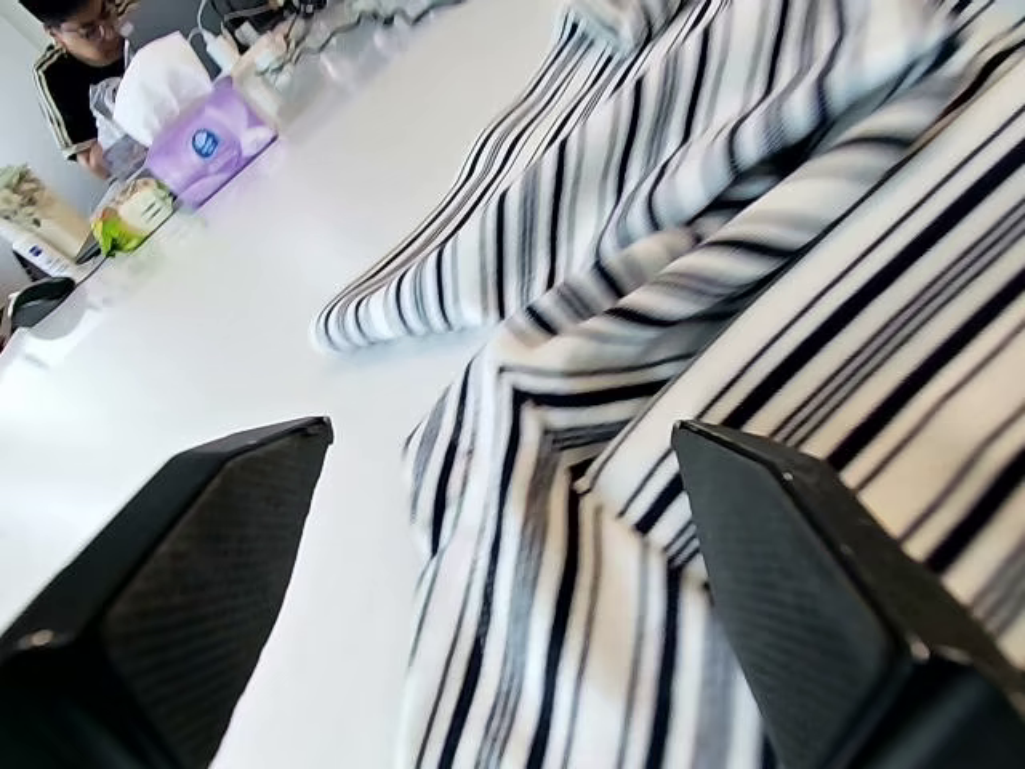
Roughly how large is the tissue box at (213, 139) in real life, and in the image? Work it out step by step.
Actual size ≈ 12.1 cm
Edges: (165, 183), (248, 108)
Apparent size = √((248 − 165)² + (183 − 108)²) = 112 px
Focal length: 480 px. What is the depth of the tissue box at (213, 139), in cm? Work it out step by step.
Distance from the camera = focal length × actual size ÷ apparent size = 480 × 12.1 ÷ 112 = 51.9 cm
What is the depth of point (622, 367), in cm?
13.2
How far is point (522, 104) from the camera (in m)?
0.267
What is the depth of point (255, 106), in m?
0.521
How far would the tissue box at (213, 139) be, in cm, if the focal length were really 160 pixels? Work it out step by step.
Distance from the camera = focal length × actual size ÷ apparent size = 160 × 12.1 ÷ 112 = 17.3 cm
